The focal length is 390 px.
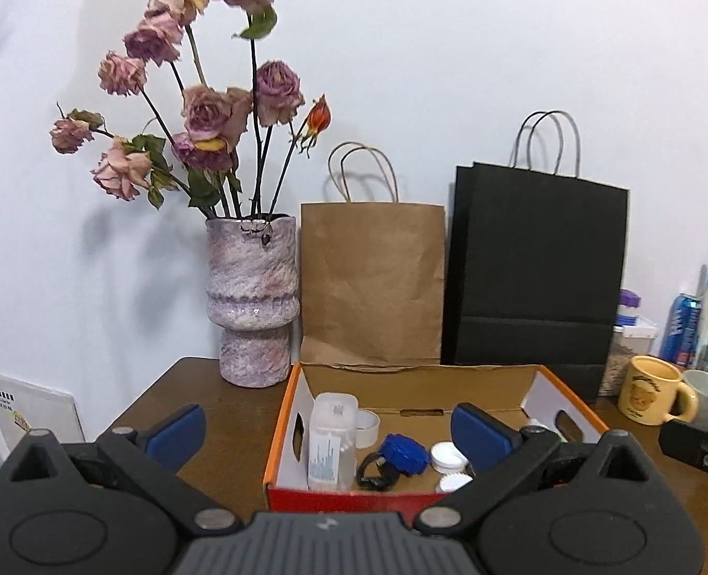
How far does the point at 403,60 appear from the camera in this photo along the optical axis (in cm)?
51.9

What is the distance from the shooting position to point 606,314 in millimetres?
473

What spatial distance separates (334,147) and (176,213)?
283 millimetres

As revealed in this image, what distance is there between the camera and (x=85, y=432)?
71.4 centimetres

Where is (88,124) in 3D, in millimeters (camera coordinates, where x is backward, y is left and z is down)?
(-403, 359, -234)

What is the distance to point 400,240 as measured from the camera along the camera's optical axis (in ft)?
1.717

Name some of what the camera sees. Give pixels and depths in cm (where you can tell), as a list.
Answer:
- tape roll (369, 427): 40.5 cm
- open cardboard box (497, 385): 47.7 cm
- brown paper bag (373, 282): 53.3 cm
- clear plastic container (332, 440)

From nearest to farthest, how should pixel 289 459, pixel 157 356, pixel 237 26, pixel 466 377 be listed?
pixel 289 459 < pixel 466 377 < pixel 237 26 < pixel 157 356

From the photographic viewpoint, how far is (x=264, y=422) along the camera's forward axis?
446mm

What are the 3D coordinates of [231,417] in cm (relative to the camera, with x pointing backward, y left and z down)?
(-44.8, 15.3, 16.4)

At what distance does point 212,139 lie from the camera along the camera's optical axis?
1.195ft

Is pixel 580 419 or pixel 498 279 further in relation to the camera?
pixel 498 279

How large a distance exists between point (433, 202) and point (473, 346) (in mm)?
223

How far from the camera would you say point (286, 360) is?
55.5 cm

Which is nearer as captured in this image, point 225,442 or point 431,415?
point 225,442

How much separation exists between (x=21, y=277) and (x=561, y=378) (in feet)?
3.525

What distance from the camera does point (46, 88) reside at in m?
0.532

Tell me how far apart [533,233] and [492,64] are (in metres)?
0.287
